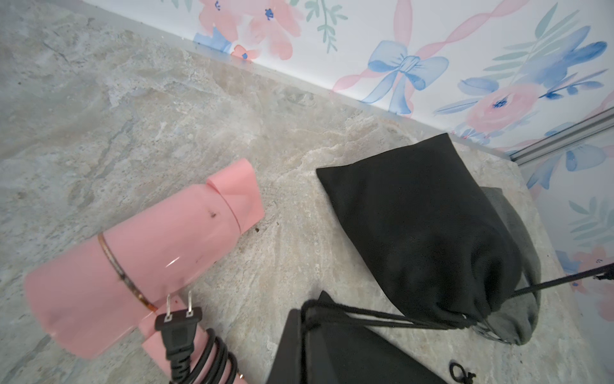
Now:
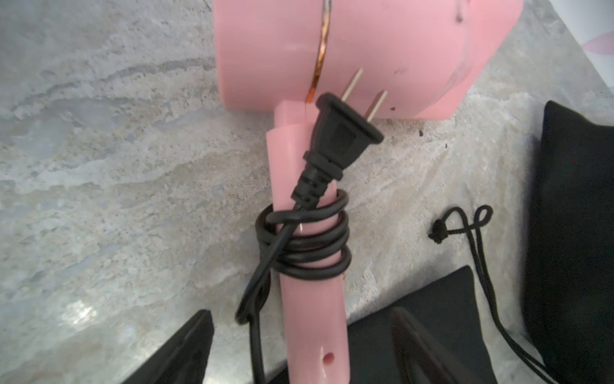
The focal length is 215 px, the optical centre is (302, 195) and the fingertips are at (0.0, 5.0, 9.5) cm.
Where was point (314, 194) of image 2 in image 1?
[182, 371]
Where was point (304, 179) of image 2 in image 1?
[173, 366]
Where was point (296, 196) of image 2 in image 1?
[174, 378]
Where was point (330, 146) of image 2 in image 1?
[175, 344]
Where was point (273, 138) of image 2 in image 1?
[146, 346]
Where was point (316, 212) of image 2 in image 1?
[192, 375]
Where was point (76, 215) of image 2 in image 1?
out of view
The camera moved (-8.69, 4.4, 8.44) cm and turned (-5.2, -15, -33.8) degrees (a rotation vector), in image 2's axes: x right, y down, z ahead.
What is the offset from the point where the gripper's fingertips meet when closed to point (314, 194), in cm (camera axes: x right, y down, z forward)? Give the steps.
In image 1: (182, 371)
Lens distortion: small
With the camera's turn undone = (182, 371) rotated by (5.2, 15, 33.8) degrees = (193, 258)
Parallax in x = 193 - 314 = -121 px
Pixels from centre = 193 - 302 = -109 px
Depth = (focal length * move right - pixels from centre * move ahead) / parallax = (215 * (-8.69) - (-109) * 8.44) / (-121) = (-1868.35 - (-919.96)) / (-121) = -948.39 / (-121) = 7.8 cm
Right of the camera = (x - centre x) * depth / focal length = (314 - 302) * 7.8 / 215 = 0.4 cm
Down from the camera = (y - centre y) * depth / focal length = (194 - 195) * 7.8 / 215 = 0.0 cm
From the fingertips = (right, down, depth) - fingertips = (0.4, 0.0, 7.8) - (0.0, 5.0, 9.5) = (0.4, -5.0, -1.7) cm
If I closed now, would that point be between the fingertips? no
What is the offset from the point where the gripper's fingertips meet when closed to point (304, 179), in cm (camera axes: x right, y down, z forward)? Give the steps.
In image 1: (173, 366)
Lens distortion: small
With the camera's turn undone = (173, 366) rotated by (5.2, 15, 33.8) degrees = (190, 250)
Parallax in x = 190 - 304 = -114 px
Pixels from centre = 190 - 302 = -112 px
Depth = (focal length * move right - pixels from centre * move ahead) / parallax = (215 * (-8.69) - (-112) * 8.44) / (-114) = (-1868.35 - (-945.28)) / (-114) = -923.07 / (-114) = 8.1 cm
Right of the camera = (x - centre x) * depth / focal length = (304 - 302) * 8.1 / 215 = 0.1 cm
Down from the camera = (y - centre y) * depth / focal length = (179 - 195) * 8.1 / 215 = -0.6 cm
From the fingertips = (right, down, depth) - fingertips = (0.1, -0.6, 8.1) - (0.0, 5.0, 9.5) = (0.1, -5.6, -1.4) cm
If I closed now, would that point be between the fingertips? no
